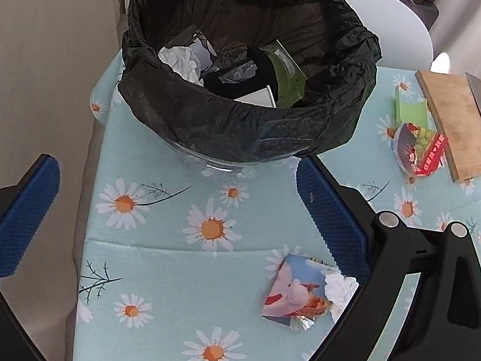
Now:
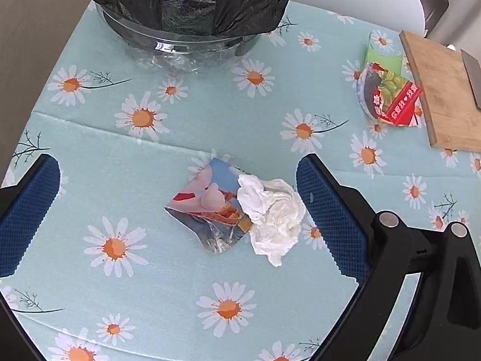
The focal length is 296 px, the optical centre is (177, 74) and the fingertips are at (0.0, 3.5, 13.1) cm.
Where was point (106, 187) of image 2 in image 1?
[192, 305]
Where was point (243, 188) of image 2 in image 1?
[329, 284]
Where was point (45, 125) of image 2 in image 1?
[108, 253]
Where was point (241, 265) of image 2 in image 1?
[322, 333]
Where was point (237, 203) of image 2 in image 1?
[321, 293]
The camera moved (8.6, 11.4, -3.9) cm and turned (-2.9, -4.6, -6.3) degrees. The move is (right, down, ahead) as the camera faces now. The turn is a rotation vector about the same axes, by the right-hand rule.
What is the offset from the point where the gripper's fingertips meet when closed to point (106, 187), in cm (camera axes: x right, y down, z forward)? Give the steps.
In image 1: (192, 305)
Lens distortion: too large to triangulate
Depth: about 29.4 cm
Right of the camera: about -7.6 cm
Down from the camera: about 12.2 cm
From the fingertips = (right, down, depth) - fingertips = (-7.6, 12.2, 29.4) - (0.0, 3.5, 13.1) = (-7.6, 8.7, 16.3) cm
Between the fingers? no
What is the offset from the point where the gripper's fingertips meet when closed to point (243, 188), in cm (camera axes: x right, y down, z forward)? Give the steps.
In image 1: (329, 284)
Lens distortion: too large to triangulate
Depth: about 24.8 cm
Right of the camera: about 6.0 cm
Down from the camera: about 10.3 cm
From the fingertips = (right, down, depth) - fingertips = (6.0, 10.3, 24.8) - (0.0, 3.5, 13.1) = (6.0, 6.8, 11.7) cm
Between the fingers? no
